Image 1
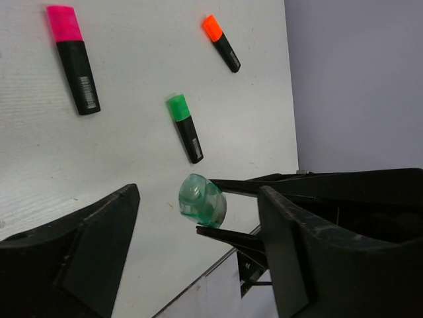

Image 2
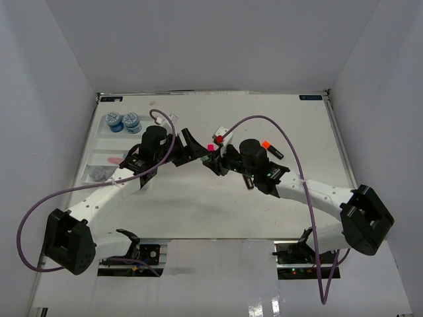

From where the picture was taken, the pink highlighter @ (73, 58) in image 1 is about 10.2 inches away.
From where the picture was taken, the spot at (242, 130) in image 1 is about 20.1 inches away.
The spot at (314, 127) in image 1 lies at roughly 28.3 inches from the camera.
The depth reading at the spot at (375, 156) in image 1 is 25.4 inches.
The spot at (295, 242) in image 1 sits 3.5 inches from the camera.
